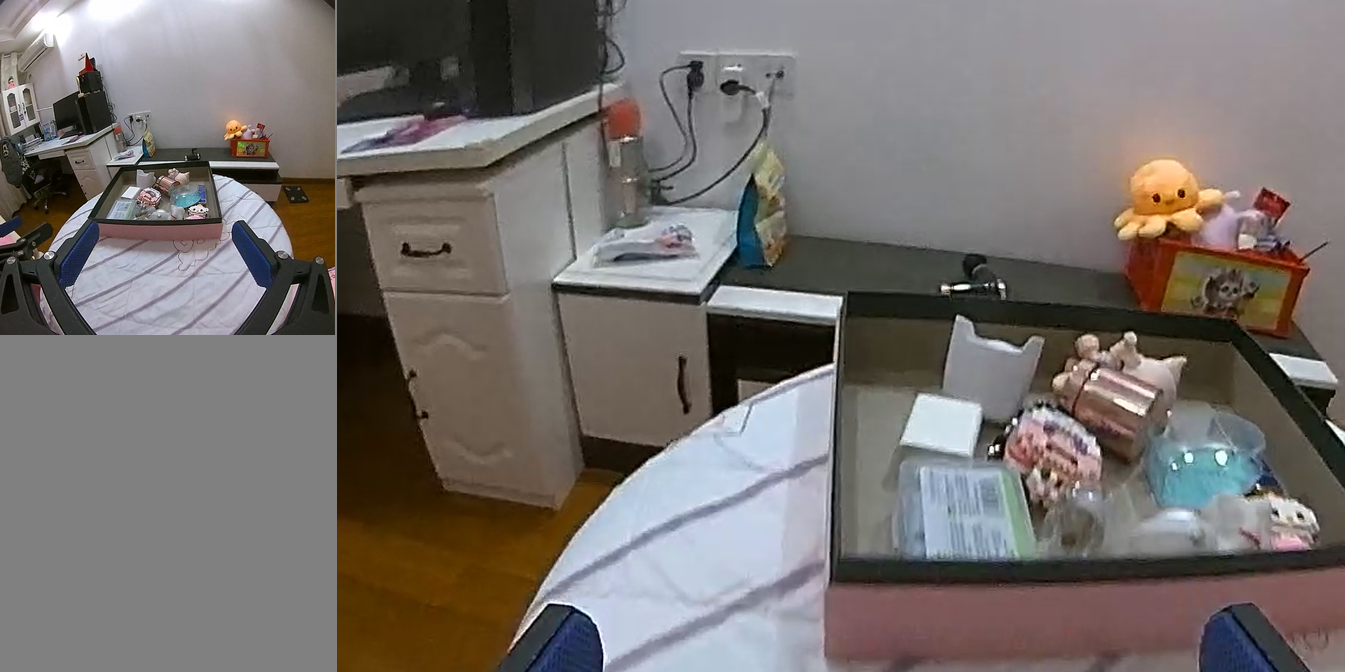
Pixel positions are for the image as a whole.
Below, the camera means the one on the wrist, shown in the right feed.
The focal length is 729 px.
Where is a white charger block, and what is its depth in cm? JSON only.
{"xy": [943, 422], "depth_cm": 39.1}
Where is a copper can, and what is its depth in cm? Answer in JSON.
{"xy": [1115, 399], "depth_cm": 39.9}
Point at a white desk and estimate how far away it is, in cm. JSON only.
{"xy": [442, 217], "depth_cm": 97.4}
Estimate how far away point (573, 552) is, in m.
0.32
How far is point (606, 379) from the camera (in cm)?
130.3
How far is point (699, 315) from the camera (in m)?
1.22
